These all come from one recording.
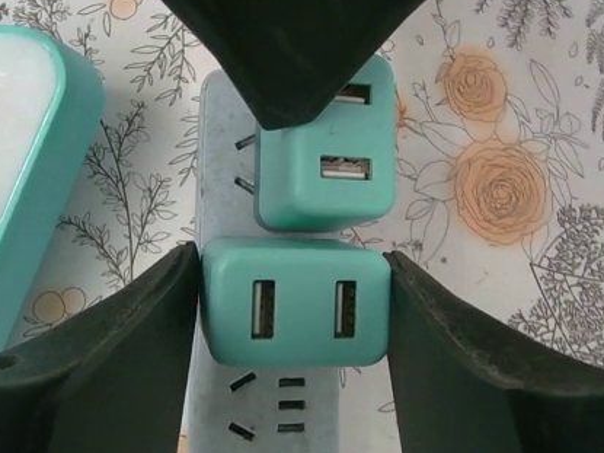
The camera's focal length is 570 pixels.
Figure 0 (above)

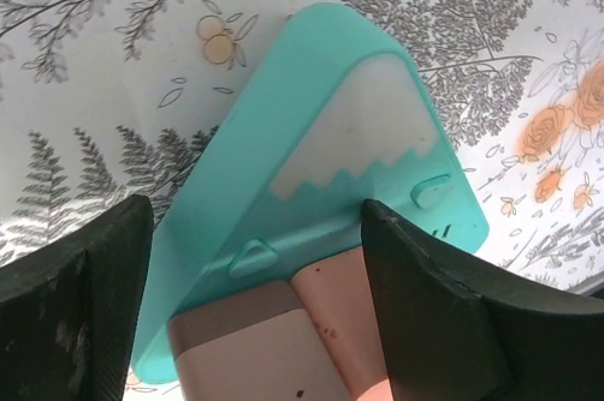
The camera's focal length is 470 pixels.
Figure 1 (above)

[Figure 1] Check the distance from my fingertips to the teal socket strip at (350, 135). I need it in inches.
Approximately 1.6 in.
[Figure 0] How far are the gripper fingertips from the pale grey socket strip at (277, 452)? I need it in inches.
Distance is 2.1 in.
